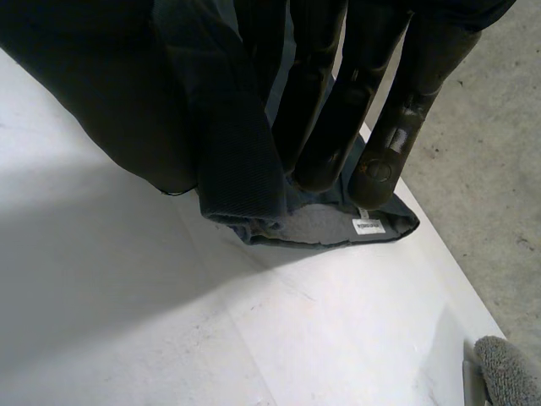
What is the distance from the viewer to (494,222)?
0.563m

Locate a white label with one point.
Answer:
(368, 227)

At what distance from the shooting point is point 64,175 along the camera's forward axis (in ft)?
0.489

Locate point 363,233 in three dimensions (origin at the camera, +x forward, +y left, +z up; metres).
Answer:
(0.328, -0.094, -0.032)

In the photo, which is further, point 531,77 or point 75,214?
point 531,77

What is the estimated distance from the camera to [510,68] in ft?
1.714

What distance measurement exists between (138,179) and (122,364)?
0.298 feet

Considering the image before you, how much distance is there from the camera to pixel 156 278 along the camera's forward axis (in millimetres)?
155

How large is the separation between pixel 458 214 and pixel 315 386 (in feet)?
1.691

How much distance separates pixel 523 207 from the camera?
53.8 centimetres

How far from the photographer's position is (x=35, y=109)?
156 mm

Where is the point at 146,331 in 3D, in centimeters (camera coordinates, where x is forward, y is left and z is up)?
(13.9, 5.1, -5.5)

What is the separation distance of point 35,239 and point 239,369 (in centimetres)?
10.7

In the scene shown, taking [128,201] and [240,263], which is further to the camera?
[240,263]

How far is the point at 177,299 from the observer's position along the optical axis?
0.157 meters

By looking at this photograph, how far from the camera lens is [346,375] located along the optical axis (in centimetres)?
21.4

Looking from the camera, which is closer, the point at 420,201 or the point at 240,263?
the point at 240,263

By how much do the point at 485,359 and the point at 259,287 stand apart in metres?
0.290
